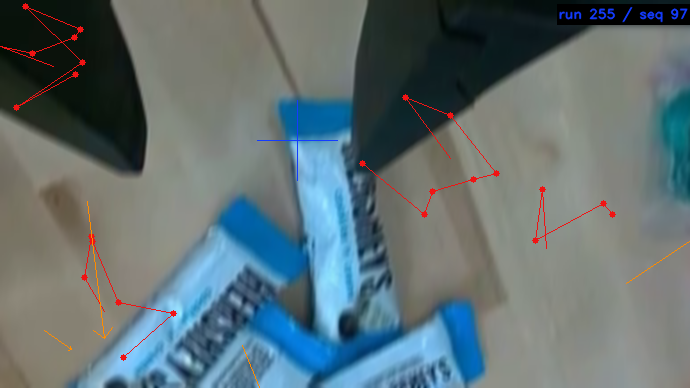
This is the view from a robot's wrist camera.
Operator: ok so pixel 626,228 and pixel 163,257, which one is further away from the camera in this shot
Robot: Pixel 626,228
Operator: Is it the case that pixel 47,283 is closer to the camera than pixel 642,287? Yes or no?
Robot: Yes
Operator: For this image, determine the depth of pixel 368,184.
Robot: 18.7 cm
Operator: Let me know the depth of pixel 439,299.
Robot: 21.6 cm
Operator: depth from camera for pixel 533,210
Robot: 22.2 cm
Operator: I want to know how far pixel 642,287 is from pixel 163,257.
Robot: 18.8 cm
